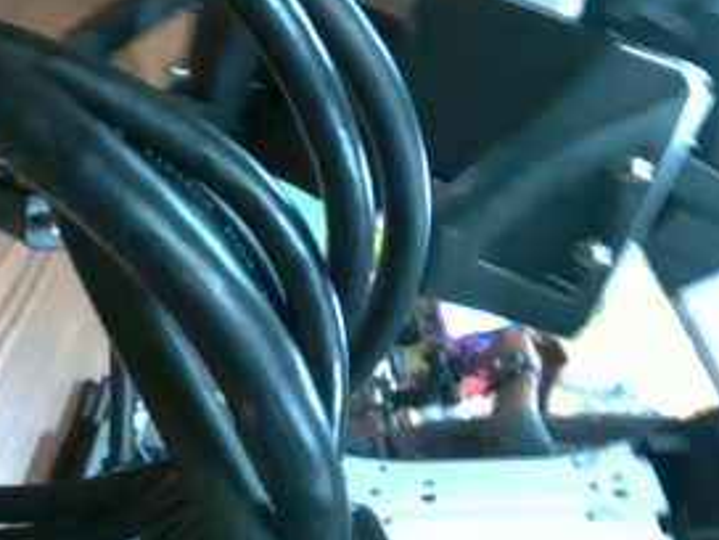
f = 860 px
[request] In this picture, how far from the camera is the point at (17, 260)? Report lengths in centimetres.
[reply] 54.6 cm
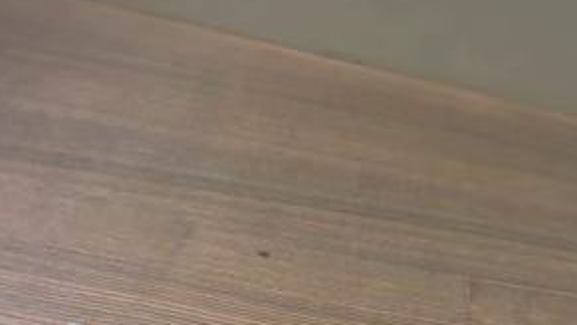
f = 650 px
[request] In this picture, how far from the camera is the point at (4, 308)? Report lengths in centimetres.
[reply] 32.5 cm
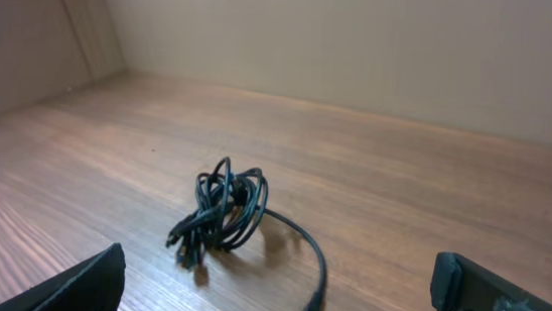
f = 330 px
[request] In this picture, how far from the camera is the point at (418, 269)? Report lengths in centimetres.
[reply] 33.8 cm
